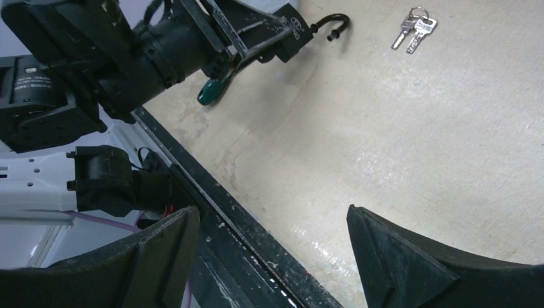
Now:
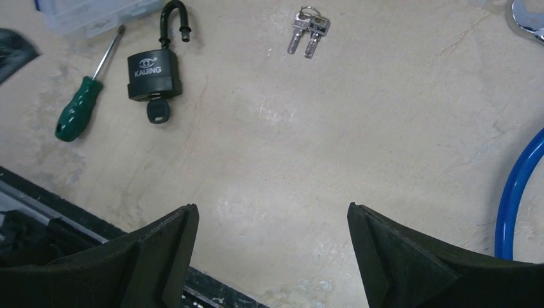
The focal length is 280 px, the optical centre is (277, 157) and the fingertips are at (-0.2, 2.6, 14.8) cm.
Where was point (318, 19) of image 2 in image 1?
[426, 20]
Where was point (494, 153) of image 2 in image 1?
out of view
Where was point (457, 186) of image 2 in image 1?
out of view
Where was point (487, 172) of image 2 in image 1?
out of view
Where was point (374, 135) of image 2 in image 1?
[464, 127]
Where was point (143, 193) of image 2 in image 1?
[241, 153]
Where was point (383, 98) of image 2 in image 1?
[481, 92]
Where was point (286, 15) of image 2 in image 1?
[397, 19]
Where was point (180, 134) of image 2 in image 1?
[283, 109]
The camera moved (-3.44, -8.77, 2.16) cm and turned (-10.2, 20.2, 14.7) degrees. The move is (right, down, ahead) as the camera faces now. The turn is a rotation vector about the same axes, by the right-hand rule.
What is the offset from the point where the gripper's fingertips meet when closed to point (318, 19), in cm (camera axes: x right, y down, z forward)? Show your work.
Same point in image 1: (426, 20)
Lens distortion: small
Corrected for the turn = (426, 20) rotated by (10.2, -20.2, -14.7) degrees = (281, -53)
Shift in y = -53 - 19 = -72 px
Pixels from centre = -53 - 157 = -210 px
Depth = (focal length · move down - pixels from centre · move ahead) / shift = (280 · (-8.77) - (-210) · 2.16) / (-72) = (-2455.6 - (-453.6)) / (-72) = -2002 / (-72) = 27.8 cm
Right of the camera ≈ 4.2 cm
Down from the camera ≈ -13.9 cm
From the fingertips = (right, down, depth) - fingertips = (4.2, -13.9, 27.8) - (-0.2, 2.6, 14.8) = (4.4, -16.5, 13.0) cm
Between the fingers? no
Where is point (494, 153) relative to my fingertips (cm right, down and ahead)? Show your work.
Same point in image 1: out of view, so can't triangulate
Depth by eye ≈ 24.3 cm
Right of the camera ≈ 19.2 cm
Down from the camera ≈ -0.4 cm
From the fingertips = (right, down, depth) - fingertips = (19.2, -0.4, 24.3) - (-0.2, 2.6, 14.8) = (19.4, -3.0, 9.5) cm
Between the fingers? no
